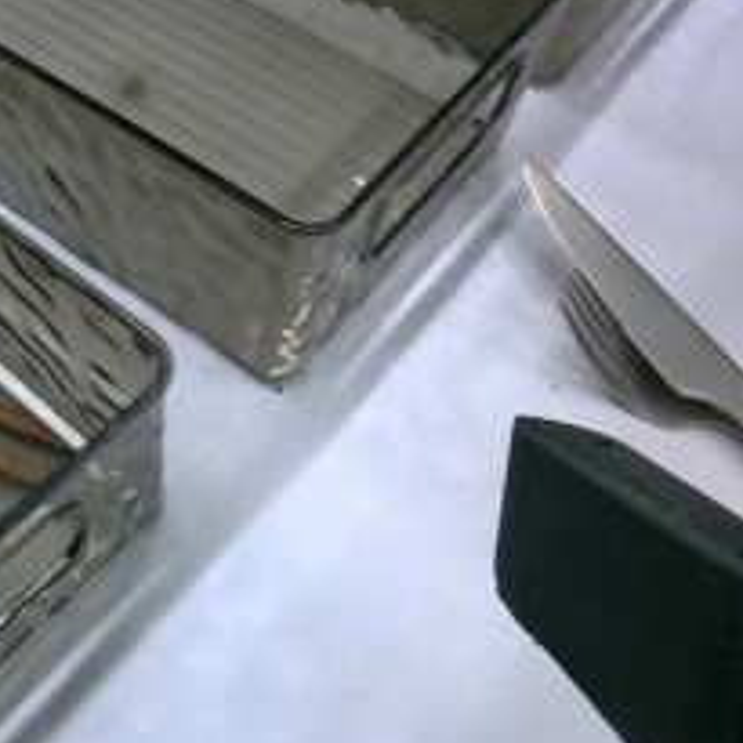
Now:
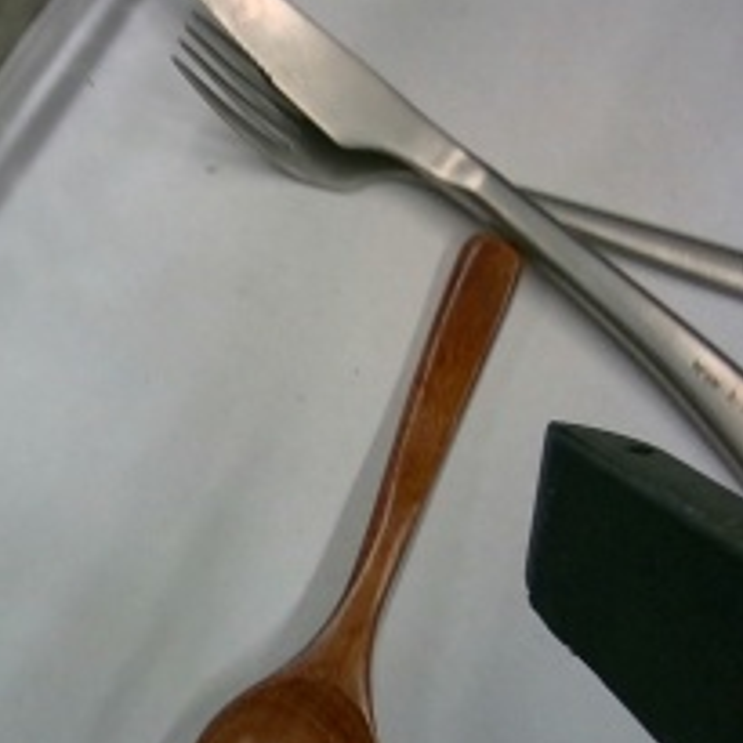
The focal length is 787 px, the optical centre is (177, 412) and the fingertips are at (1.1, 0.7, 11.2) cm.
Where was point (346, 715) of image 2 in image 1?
out of view
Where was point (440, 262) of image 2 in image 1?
out of view
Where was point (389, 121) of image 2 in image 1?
[725, 383]
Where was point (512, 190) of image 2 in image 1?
out of view
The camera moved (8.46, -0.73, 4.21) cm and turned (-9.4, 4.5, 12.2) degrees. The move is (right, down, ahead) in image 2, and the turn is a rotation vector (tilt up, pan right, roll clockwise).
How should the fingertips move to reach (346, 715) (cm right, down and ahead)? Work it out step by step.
In image 1: out of view, so can't triangulate
Depth ≈ 15.9 cm
Right of the camera = (x − centre x) × depth ÷ focal length = (346 − 177) × 15.9 ÷ 787 = 3.4 cm
Down from the camera = (y − centre y) × depth ÷ focal length = (715 − 412) × 15.9 ÷ 787 = 6.1 cm
From the fingertips = (right, down, depth) − fingertips = (3.4, 6.1, 15.9) − (1.1, 0.7, 11.2) = (2.3, 5.4, 4.7) cm
Between the fingers? no
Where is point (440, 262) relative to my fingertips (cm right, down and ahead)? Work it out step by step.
In image 1: out of view, so can't triangulate
Depth ≈ 20.3 cm
Right of the camera = (x − centre x) × depth ÷ focal length = (440 − 177) × 20.3 ÷ 787 = 6.8 cm
Down from the camera = (y − centre y) × depth ÷ focal length = (262 − 412) × 20.3 ÷ 787 = -3.9 cm
From the fingertips = (right, down, depth) − fingertips = (6.8, -3.9, 20.3) − (1.1, 0.7, 11.2) = (5.7, -4.6, 9.1) cm
Between the fingers? no
